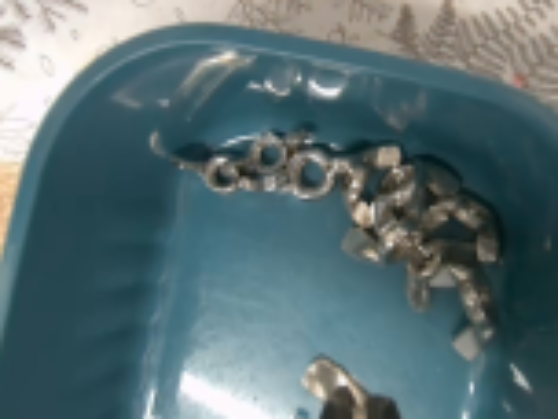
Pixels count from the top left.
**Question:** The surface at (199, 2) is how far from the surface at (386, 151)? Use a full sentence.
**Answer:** The 3D distance between the surface at (386, 151) and the surface at (199, 2) comes to 4.1 inches.

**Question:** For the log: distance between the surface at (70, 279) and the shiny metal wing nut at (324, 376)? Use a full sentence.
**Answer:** The 3D distance between the surface at (70, 279) and the shiny metal wing nut at (324, 376) comes to 3.8 inches.

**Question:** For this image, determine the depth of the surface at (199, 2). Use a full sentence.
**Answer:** The distance from the camera to the surface at (199, 2) is 7.2 inches.

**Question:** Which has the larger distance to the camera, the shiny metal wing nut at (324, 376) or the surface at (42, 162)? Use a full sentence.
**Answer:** Comparing how far the shiny metal wing nut at (324, 376) and the surface at (42, 162) are from the camera, the farther is the shiny metal wing nut at (324, 376).

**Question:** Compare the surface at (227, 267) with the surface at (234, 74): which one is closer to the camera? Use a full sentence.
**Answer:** Of the two, the surface at (227, 267) and the surface at (234, 74), the one nearest the camera is the surface at (234, 74).

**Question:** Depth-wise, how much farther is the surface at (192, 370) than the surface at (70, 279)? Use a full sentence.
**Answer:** In this image, the surface at (192, 370) is behind the surface at (70, 279) by roughly 1.2 inches.

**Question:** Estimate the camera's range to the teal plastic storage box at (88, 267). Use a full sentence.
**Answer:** From the viewpoint of this photo, the teal plastic storage box at (88, 267) is 6.1 inches away.

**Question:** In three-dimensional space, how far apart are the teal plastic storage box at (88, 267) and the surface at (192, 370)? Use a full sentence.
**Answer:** The surface at (192, 370) lies at a distance from the teal plastic storage box at (88, 267) of about 2.3 inches.

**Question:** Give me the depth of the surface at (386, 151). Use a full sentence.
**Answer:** In this image, the depth of the surface at (386, 151) is roughly 5.9 inches.

